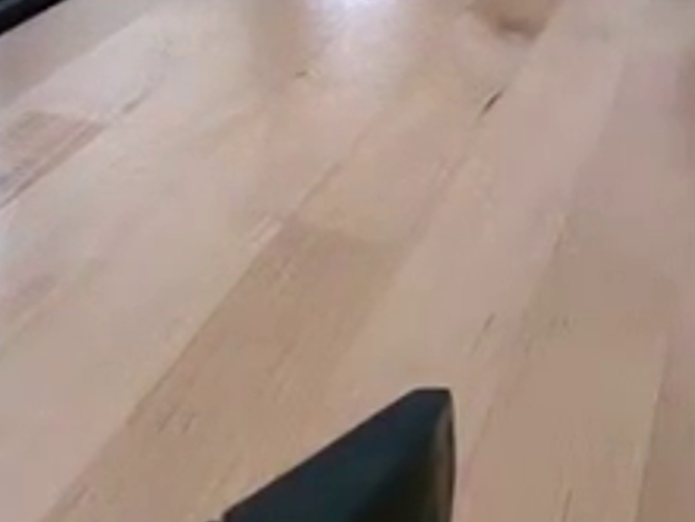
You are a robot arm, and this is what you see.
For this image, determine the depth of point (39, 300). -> 34.0 cm
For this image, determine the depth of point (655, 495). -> 25.9 cm
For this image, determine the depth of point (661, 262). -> 34.7 cm
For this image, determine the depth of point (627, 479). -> 26.4 cm
